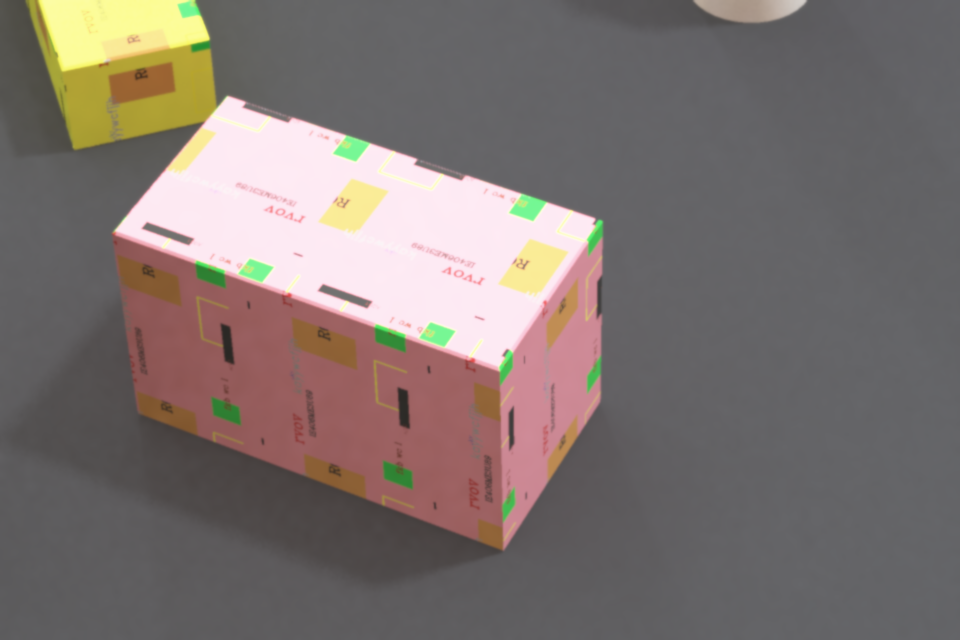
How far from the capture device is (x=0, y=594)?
894mm

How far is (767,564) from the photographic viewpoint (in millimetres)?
897

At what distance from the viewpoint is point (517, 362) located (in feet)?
2.814

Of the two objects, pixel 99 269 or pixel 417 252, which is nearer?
pixel 417 252

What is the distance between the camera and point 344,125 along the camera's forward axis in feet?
3.388

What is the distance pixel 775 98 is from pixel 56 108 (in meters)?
0.242

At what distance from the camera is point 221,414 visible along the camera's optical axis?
922 mm

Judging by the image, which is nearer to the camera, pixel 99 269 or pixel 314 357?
pixel 314 357

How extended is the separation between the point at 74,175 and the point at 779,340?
0.789ft

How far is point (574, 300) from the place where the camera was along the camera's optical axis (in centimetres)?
88.7

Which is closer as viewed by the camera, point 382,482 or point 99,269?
point 382,482

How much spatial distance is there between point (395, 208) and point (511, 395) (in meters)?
0.069

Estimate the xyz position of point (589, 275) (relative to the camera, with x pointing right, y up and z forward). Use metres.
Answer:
(0.032, 0.013, 0.892)

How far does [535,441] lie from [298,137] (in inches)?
4.51

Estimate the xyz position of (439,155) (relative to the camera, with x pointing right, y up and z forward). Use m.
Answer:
(-0.013, 0.054, 1.021)

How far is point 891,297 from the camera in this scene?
0.971 metres

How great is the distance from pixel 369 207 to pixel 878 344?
173 millimetres

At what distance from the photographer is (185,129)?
1033 mm

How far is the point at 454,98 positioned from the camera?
40.99 inches

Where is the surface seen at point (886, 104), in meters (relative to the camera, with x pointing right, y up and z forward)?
(0.136, 0.072, 1.035)

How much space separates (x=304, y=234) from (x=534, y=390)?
8.0 centimetres
